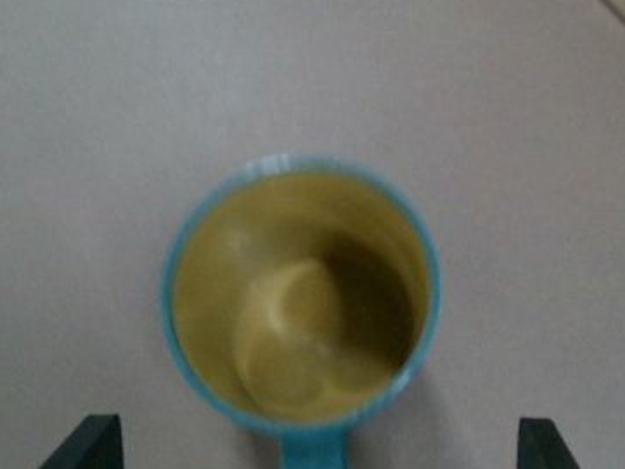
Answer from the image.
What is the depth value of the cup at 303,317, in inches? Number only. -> 11.4
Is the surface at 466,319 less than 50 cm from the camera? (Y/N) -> Y
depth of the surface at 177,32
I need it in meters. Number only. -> 0.352
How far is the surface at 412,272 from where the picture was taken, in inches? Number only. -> 9.0
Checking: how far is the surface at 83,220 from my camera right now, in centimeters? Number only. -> 31.8
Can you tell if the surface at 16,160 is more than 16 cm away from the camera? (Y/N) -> Y
